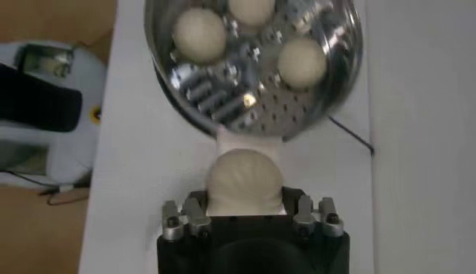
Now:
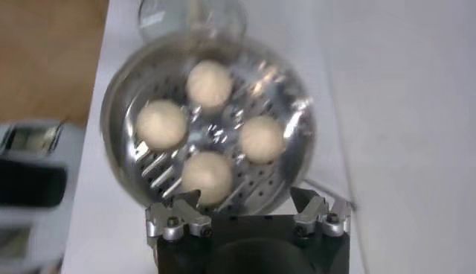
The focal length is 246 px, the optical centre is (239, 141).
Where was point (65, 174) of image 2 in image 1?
[81, 97]
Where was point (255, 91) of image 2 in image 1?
[298, 14]
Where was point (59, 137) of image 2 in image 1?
[73, 61]
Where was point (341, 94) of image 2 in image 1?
[378, 38]
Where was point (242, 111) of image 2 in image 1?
[282, 33]
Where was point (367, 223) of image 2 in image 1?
[382, 168]
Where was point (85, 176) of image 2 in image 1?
[112, 90]
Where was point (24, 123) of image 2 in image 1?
[36, 42]
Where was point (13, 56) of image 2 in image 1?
out of view
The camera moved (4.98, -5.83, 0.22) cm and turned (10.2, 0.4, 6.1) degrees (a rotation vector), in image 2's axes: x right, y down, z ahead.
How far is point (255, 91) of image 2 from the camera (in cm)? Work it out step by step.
In image 1: (298, 14)
Lens distortion: small
Corrected for the turn = (298, 14) rotated by (-10.2, -0.4, -6.1) degrees = (281, 60)
Disparity in y = 60 − 91 = -31 px
Pixels from centre = 60 − 141 = -81 px
Depth = (focal length × move down − pixels from centre × move ahead) ÷ disparity = (246 × (-5.83) − (-81) × 0.22) ÷ (-31) = (-1434.18 − (-17.82)) ÷ (-31) = -1416.36 ÷ (-31) = 45.7 cm
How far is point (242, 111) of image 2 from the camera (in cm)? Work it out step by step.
In image 1: (282, 33)
Lens distortion: small
Corrected for the turn = (282, 33) rotated by (-10.2, -0.4, -6.1) degrees = (269, 78)
Disparity in y = 78 − 111 = -33 px
Pixels from centre = 78 − 141 = -63 px
Depth = (focal length × move down − pixels from centre × move ahead) ÷ disparity = (246 × (-5.83) − (-63) × 0.22) ÷ (-33) = (-1434.18 − (-13.86)) ÷ (-33) = -1420.32 ÷ (-33) = 43.0 cm
